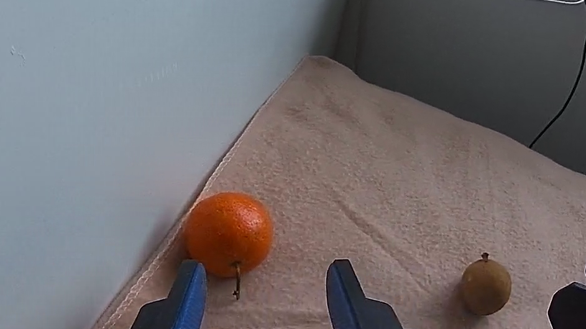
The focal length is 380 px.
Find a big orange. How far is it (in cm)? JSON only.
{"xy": [230, 228], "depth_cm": 15.0}
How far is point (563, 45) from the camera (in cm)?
29.9
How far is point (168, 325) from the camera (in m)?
0.09
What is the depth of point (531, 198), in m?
0.22
